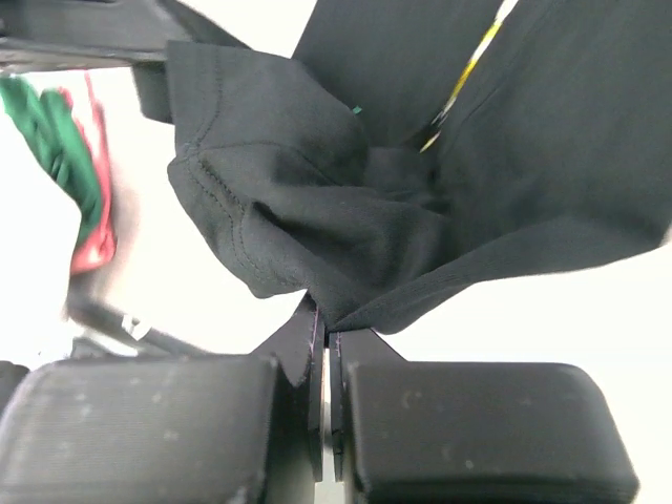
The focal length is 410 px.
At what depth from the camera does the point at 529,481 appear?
2.9 centimetres

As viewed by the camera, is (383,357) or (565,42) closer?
(383,357)

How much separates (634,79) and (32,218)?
472 mm

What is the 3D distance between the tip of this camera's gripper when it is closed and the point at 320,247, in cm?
2.5

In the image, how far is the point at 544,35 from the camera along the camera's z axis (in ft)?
0.679

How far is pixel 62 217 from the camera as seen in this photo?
0.393 meters

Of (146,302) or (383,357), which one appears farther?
(146,302)

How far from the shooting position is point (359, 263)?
0.547 feet

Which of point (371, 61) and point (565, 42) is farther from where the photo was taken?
point (371, 61)

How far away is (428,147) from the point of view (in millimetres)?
250

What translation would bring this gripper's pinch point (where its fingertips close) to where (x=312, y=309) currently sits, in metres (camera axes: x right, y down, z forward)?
(-0.005, -0.001, -0.028)

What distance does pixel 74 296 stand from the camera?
0.512 m

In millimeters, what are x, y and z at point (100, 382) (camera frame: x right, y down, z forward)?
(-20, 11, 34)

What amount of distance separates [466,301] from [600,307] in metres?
0.068

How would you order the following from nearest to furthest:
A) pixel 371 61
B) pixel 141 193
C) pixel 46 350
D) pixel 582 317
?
pixel 582 317 → pixel 371 61 → pixel 141 193 → pixel 46 350

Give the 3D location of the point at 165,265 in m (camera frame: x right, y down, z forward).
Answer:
(-0.171, 0.014, 0.407)

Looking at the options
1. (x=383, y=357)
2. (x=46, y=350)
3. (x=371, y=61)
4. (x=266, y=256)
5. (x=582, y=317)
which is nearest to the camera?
(x=383, y=357)

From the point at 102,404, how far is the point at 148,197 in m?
0.426

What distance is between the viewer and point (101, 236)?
43.3 cm

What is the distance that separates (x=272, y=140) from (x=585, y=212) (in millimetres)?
151

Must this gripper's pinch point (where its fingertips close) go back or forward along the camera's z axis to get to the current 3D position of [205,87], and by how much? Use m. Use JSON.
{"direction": "forward", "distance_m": 0.025}

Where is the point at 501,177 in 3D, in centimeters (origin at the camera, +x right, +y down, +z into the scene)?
(8.6, -3.9, 21.6)

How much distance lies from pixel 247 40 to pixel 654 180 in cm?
29.6

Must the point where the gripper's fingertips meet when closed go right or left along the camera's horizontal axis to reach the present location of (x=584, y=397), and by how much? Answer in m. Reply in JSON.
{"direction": "right", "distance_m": 0.023}

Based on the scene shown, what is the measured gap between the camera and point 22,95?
17.23 inches

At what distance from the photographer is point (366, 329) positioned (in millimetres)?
105

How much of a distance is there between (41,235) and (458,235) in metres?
0.387
